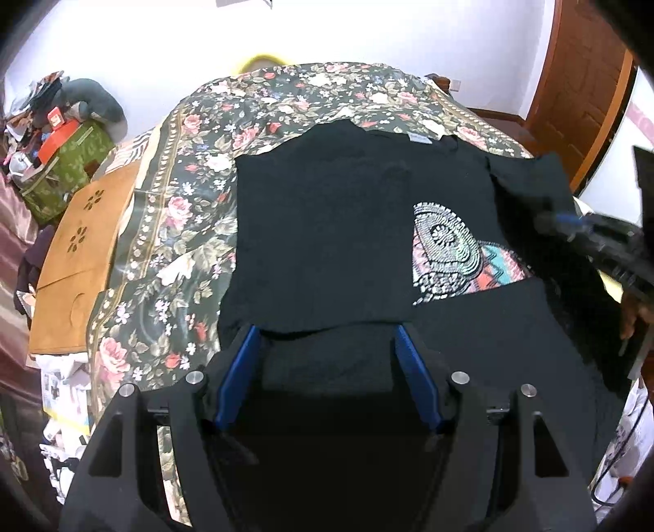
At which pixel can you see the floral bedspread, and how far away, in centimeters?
[196, 229], 35.5 centimeters

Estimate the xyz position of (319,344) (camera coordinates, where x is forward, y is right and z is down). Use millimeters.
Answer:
(140, -5, 46)

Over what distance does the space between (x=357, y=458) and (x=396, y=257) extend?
13.5 cm

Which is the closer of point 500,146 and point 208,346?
point 208,346

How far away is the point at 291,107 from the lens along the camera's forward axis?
0.451m

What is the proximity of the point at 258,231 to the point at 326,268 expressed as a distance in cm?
7.3

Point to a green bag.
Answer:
(69,155)

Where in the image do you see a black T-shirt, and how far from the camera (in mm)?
[327, 224], 201 mm

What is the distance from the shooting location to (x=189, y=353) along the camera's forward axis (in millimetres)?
194

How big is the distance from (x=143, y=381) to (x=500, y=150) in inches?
22.17

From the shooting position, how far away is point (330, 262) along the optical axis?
17.9 centimetres

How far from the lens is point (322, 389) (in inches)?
4.89

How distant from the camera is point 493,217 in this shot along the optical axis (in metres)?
0.218

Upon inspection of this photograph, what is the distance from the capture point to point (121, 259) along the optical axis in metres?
0.276

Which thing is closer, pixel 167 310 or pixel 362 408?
pixel 362 408

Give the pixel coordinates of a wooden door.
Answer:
(580, 94)

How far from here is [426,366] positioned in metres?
0.080

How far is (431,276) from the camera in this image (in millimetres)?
171

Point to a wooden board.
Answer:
(77, 262)

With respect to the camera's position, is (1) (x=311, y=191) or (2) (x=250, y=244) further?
(1) (x=311, y=191)

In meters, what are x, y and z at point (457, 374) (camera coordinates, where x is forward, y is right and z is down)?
(0.072, 0.044, 0.038)

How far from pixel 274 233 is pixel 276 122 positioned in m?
0.334
